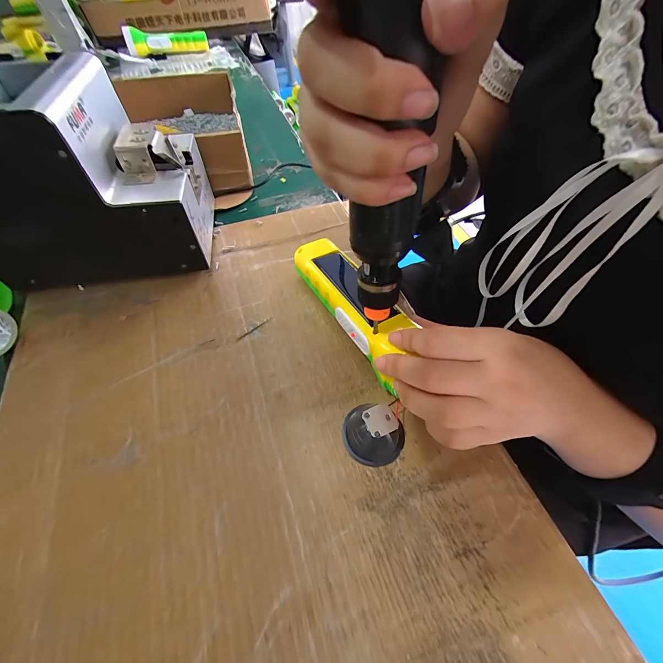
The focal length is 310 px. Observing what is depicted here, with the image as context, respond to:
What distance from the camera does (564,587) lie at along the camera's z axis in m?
0.175

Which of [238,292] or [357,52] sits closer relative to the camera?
[357,52]

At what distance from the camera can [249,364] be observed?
0.836 feet

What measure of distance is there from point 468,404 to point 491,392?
0.015m

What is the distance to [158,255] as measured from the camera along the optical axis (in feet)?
0.947

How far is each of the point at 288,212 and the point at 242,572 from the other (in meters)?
0.345

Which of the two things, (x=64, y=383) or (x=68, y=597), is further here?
(x=64, y=383)

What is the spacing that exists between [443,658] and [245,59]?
93.1cm

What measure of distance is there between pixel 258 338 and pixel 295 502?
134mm

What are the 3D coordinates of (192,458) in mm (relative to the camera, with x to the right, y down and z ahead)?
(-95, 87, 213)

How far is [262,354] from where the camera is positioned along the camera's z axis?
26.3 cm

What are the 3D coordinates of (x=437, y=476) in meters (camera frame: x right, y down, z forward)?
(0.071, 0.097, 0.208)

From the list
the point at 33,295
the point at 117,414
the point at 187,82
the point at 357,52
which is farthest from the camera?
the point at 187,82

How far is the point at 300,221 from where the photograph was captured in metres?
0.364

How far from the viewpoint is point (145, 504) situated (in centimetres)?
19.8

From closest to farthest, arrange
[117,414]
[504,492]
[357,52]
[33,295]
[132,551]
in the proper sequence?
[357,52] → [132,551] → [504,492] → [117,414] → [33,295]

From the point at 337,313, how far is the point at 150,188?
0.188 metres

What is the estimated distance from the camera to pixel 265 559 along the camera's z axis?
0.597ft

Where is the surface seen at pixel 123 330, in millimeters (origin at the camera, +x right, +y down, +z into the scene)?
(-185, -1, 276)

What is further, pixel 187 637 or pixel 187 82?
pixel 187 82

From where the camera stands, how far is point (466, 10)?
9.7cm

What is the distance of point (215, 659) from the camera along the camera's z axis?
159mm

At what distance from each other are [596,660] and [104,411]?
0.333 metres
